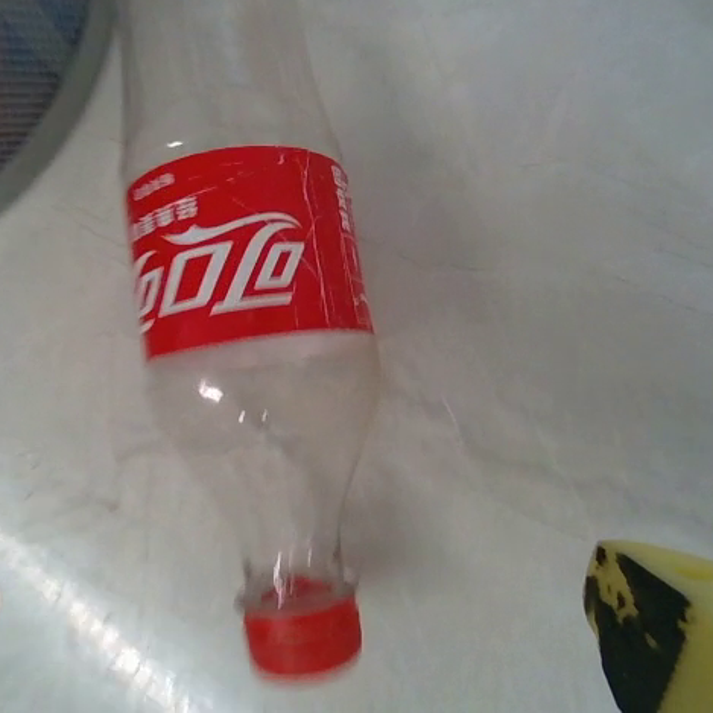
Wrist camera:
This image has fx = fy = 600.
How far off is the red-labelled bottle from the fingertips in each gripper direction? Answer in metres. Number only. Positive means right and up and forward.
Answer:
-0.008, 0.020, 0.060
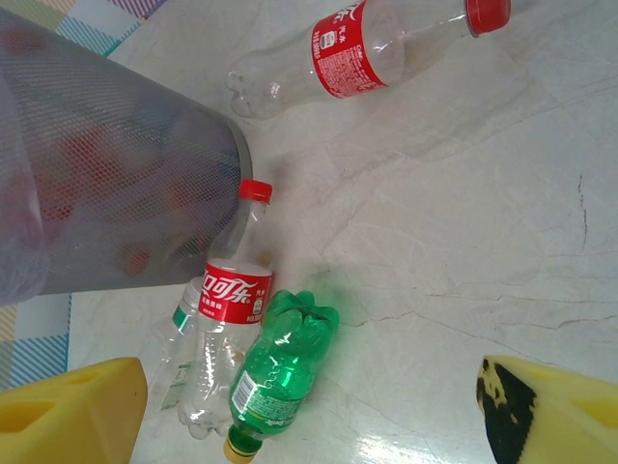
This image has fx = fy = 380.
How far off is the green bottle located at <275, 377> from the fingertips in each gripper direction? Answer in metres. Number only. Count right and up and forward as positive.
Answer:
-0.024, -0.156, 0.145
